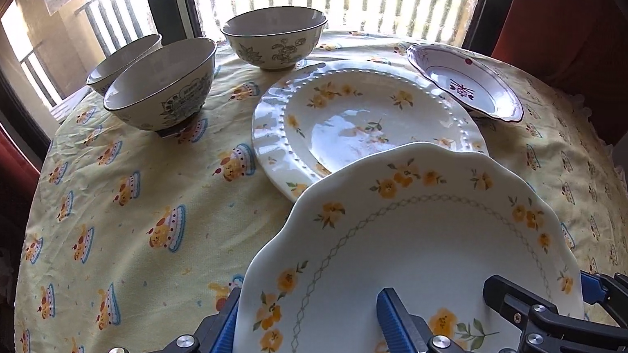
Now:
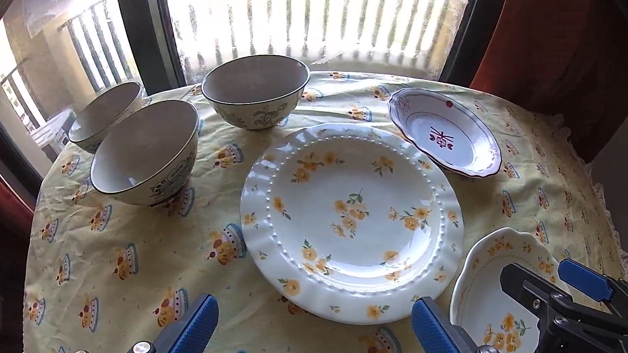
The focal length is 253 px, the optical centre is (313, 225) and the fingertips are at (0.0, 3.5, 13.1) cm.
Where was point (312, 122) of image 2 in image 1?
[330, 62]
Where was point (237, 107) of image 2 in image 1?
[255, 39]
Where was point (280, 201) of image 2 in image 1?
[295, 120]
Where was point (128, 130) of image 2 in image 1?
[143, 65]
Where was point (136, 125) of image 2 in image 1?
[152, 60]
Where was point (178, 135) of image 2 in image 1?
[194, 58]
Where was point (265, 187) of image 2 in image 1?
[279, 104]
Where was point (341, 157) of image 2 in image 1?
[359, 90]
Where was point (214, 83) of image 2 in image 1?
[232, 23]
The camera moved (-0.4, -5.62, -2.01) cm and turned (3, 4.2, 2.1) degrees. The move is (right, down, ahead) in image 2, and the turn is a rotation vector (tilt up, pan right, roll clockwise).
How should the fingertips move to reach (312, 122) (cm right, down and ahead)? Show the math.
In image 1: (330, 62)
Lens distortion: too large to triangulate
Estimated depth ~ 30.7 cm
Right of the camera ~ 0.0 cm
Down from the camera ~ -13.4 cm
From the fingertips = (right, down, depth) - fingertips = (0.0, -13.4, 30.7) - (0.0, 3.5, 13.1) = (0.0, -16.9, 17.6) cm
If I closed now, would that point be between the fingertips? no
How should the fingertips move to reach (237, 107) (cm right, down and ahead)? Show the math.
In image 1: (255, 39)
Lens distortion: too large to triangulate
Estimated depth ~ 21.7 cm
Right of the camera ~ -7.3 cm
Down from the camera ~ -11.5 cm
From the fingertips = (right, down, depth) - fingertips = (-7.3, -11.5, 21.7) - (0.0, 3.5, 13.1) = (-7.3, -15.0, 8.6) cm
If I closed now, would that point be between the fingertips? no
